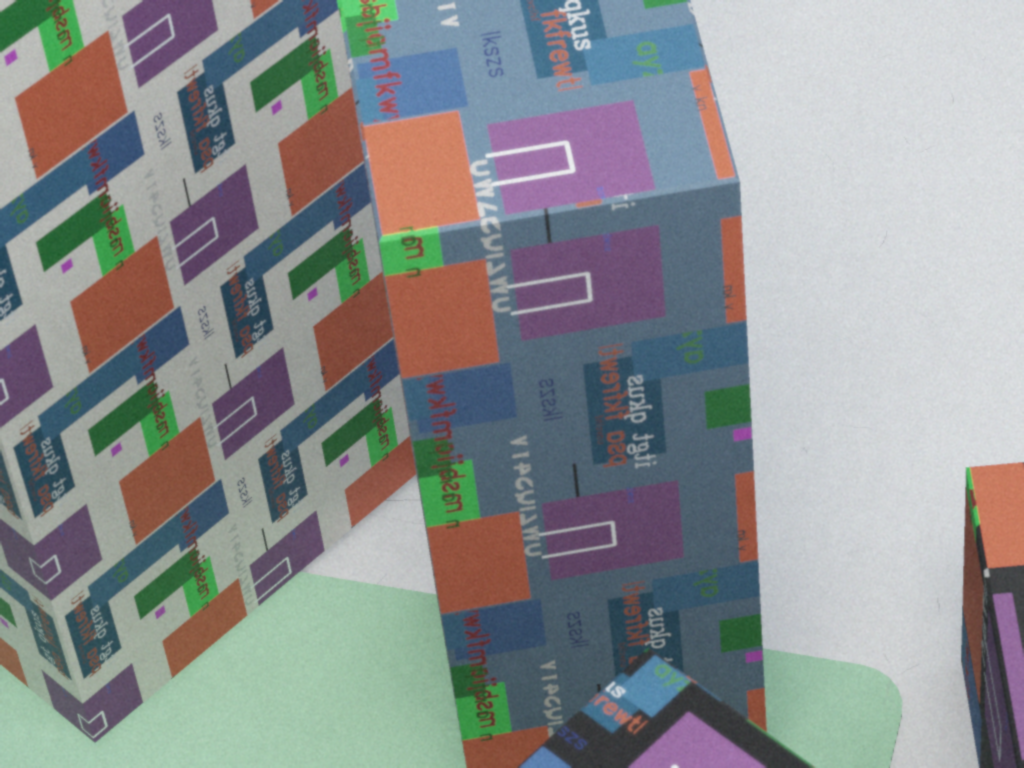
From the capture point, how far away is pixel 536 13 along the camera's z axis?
0.66m

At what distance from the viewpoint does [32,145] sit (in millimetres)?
671

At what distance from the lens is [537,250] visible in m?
0.63

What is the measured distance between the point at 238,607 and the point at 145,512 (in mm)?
56

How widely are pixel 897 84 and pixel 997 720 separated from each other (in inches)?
9.65

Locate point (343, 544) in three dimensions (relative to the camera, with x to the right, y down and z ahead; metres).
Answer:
(-0.041, 0.039, 0.829)

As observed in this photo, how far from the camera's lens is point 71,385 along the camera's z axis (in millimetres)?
719

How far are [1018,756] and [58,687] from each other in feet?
0.75

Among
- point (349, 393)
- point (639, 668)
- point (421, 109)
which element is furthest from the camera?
point (349, 393)

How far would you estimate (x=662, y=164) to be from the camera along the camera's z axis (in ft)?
2.07

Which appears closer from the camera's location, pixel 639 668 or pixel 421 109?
pixel 639 668

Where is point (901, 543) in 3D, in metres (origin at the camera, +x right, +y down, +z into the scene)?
(0.092, 0.038, 0.815)

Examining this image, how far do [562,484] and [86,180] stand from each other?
0.370 ft

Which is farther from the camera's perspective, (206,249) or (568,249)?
(206,249)

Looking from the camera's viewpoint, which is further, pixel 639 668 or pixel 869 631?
pixel 869 631

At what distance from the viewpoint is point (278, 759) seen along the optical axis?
0.79m

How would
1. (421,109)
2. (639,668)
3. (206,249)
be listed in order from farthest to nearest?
(206,249) > (421,109) > (639,668)

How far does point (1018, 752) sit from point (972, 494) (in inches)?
2.62

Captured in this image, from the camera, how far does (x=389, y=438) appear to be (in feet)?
2.69

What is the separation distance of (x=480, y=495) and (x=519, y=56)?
0.09 metres

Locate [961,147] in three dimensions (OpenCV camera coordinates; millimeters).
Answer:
(117, -62, 897)

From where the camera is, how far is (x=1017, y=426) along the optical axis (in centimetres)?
83.5

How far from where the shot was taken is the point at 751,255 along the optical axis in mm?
879
